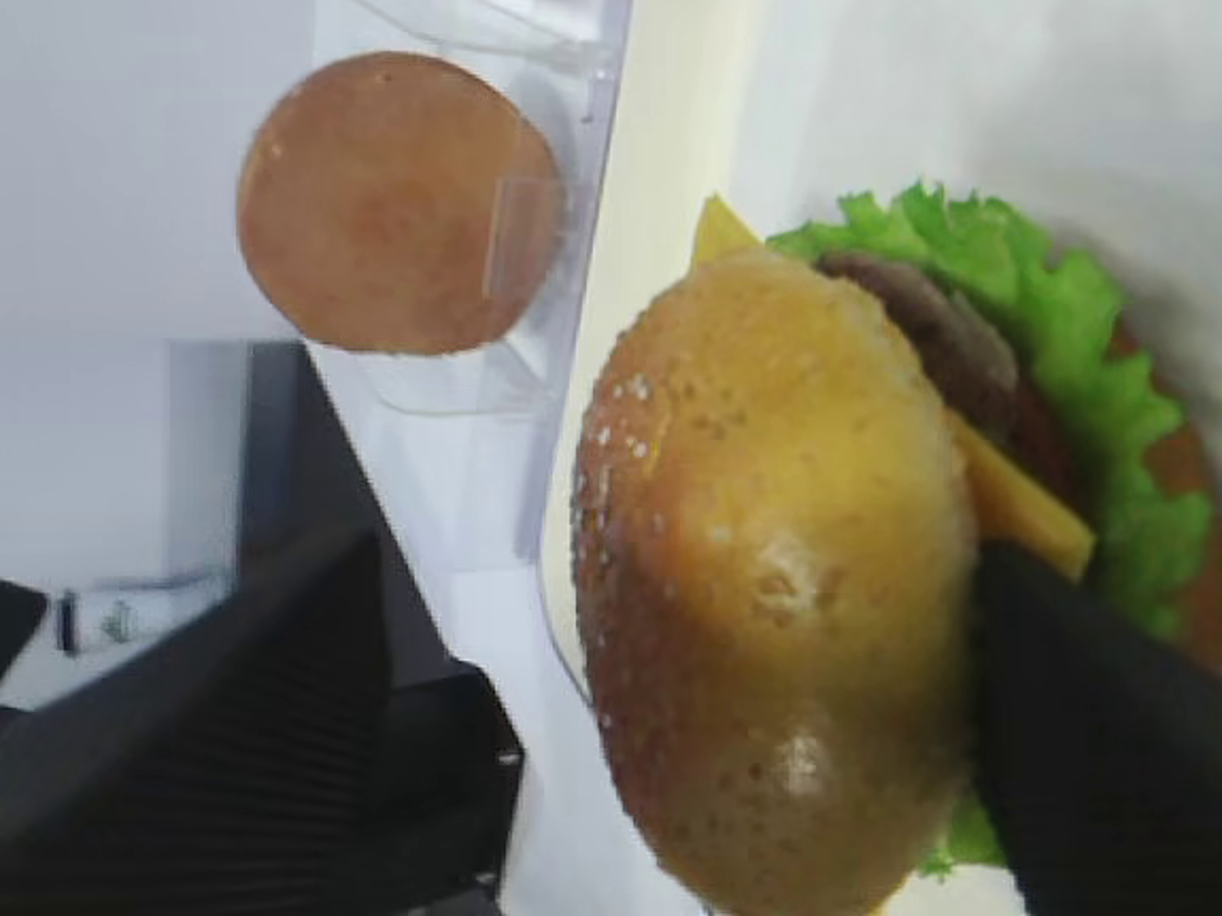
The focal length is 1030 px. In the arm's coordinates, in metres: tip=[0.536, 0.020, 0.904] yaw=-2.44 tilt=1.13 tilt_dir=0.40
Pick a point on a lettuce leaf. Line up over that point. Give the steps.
Lettuce leaf: at (1050, 300)
Going straight down, the gripper lands at: (681, 587)
Offset right in the image: about -0.002 m
Offset up in the image: about 0.033 m
Image right, in the arm's axes = (cos(yaw), sin(yaw)) = (cos(-2.44), sin(-2.44)) = (-0.764, -0.645)
Image up, in the arm's axes = (-sin(yaw), cos(yaw)) = (0.645, -0.764)
Move = offset right * image right + offset up * image up = -0.002 * (-0.764, -0.645) + 0.033 * (0.645, -0.764) = (0.023, -0.024) m
Goal = tip + move = (0.536, 0.020) + (0.023, -0.024) = (0.559, -0.004) m
Distance to move = sqrt(0.023^2 + (-0.024)^2) = 0.033 m
Lined up to begin with (within 0.02 m)? 0.033 >= 0.02, so no
